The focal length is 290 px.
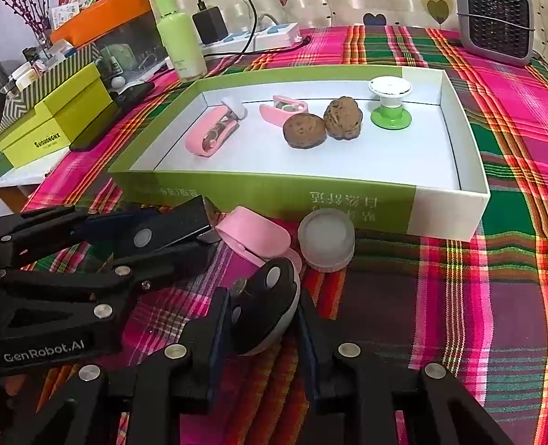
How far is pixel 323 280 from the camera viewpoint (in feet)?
0.447

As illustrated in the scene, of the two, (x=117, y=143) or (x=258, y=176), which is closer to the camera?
(x=258, y=176)

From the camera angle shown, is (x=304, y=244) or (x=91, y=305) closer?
(x=91, y=305)

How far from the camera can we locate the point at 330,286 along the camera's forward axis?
133 mm

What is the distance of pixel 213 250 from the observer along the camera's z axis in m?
0.164

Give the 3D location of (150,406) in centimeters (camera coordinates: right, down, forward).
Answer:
(-2.9, 4.4, 5.3)

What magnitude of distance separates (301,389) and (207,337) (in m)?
0.051

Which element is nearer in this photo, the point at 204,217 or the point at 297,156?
the point at 204,217

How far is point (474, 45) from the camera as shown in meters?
0.263

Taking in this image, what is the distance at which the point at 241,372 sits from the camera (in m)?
0.115

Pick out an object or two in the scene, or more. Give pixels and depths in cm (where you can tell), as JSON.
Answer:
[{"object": "green-and-white spool", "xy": [389, 100], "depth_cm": 18.3}, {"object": "white cap", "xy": [328, 240], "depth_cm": 13.0}, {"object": "pink clip", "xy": [255, 238], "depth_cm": 13.4}, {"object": "small grey heater", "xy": [493, 20]}, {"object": "green box", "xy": [260, 191], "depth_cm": 15.1}, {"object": "black rectangular remote", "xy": [162, 232], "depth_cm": 15.3}]

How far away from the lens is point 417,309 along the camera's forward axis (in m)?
0.114

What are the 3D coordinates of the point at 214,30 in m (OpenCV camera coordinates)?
(-0.101, -0.340, 0.417)

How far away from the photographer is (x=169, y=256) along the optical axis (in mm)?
134

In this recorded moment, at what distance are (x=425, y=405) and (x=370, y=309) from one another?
2.58 inches

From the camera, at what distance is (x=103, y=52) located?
467 mm

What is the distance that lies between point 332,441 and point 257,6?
2.235 ft
